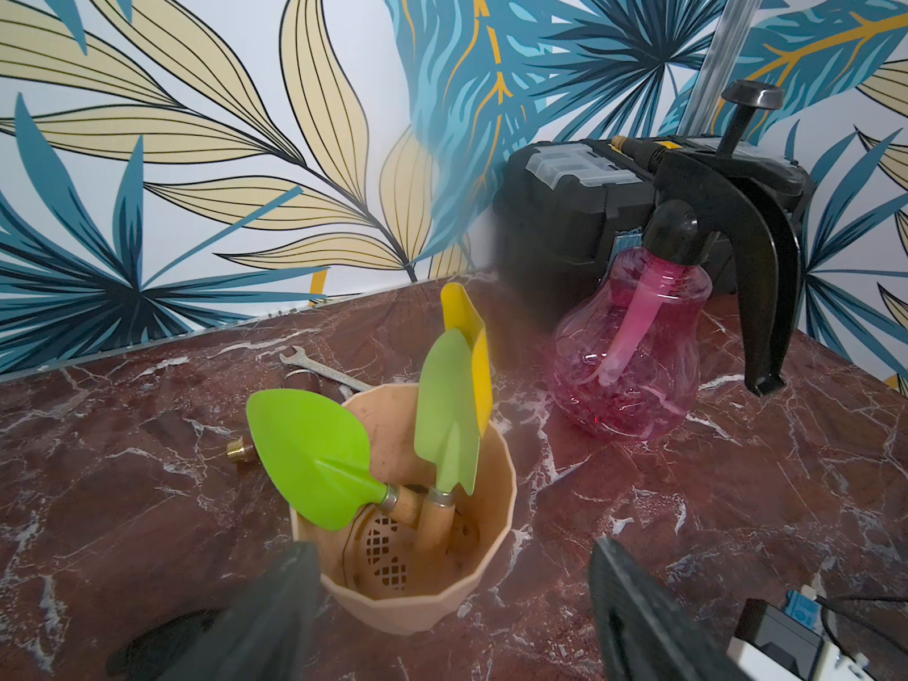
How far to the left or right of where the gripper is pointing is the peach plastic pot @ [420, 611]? Left: 16 millimetres.
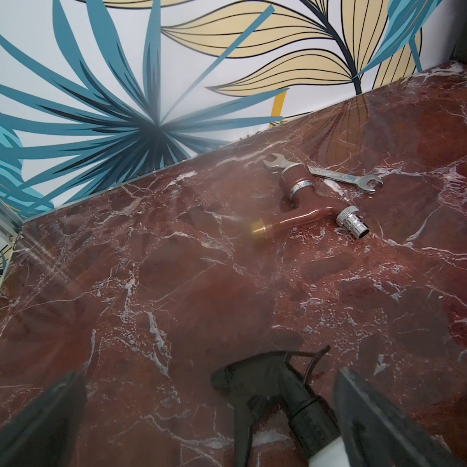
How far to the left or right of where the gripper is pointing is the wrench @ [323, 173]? Right: 150 millimetres.
